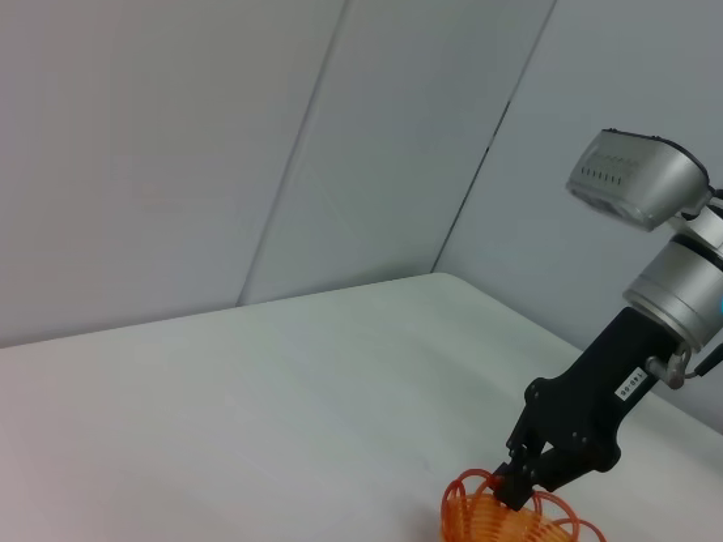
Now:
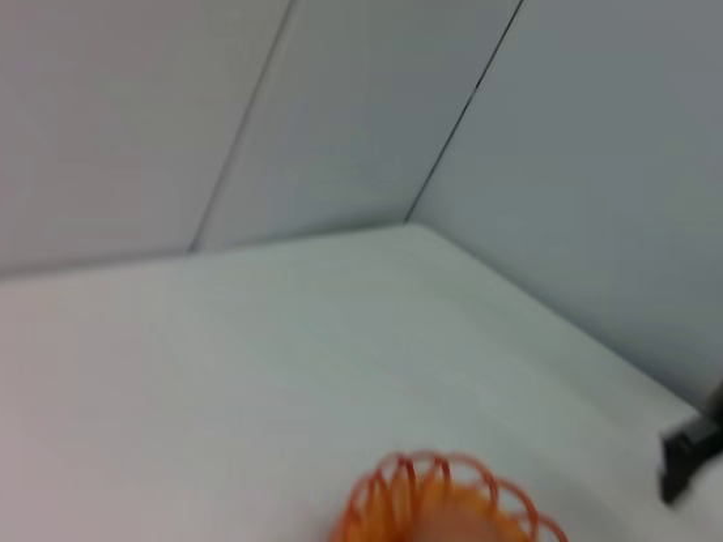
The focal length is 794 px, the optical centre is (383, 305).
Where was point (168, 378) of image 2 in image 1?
[224, 409]
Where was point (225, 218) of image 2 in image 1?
[267, 274]
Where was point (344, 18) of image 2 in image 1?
[363, 95]
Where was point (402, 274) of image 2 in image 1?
[429, 318]
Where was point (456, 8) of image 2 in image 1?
[464, 78]
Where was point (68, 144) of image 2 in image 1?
[135, 215]
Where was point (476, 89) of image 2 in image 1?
[489, 147]
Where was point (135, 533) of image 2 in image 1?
[205, 532]
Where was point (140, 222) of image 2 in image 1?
[195, 280]
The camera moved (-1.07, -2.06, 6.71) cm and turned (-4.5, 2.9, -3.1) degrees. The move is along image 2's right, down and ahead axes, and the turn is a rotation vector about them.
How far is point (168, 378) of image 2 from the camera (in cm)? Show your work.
In image 1: (224, 409)
Lens distortion: small
With the camera's turn undone = (224, 409) rotated by (4.5, -2.9, 3.1) degrees = (179, 337)
Disparity in y = 337 - 378 = -41 px
Pixels from centre = 337 - 305 = 32 px
Depth = (focal length · move down - pixels from centre · move ahead) / disparity = (794 · (-2.06) - 32 · 6.71) / (-41) = (-1635.64 - 214.72) / (-41) = -1850.36 / (-41) = 45.1 cm
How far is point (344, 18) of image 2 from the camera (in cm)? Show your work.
In image 1: (363, 95)
Lens distortion: small
With the camera's turn undone = (363, 95) rotated by (4.5, -2.9, 3.1) degrees = (335, 24)
Disparity in x = 335 - 344 = -9 px, too small to triangulate
Depth ≈ 58.7 cm
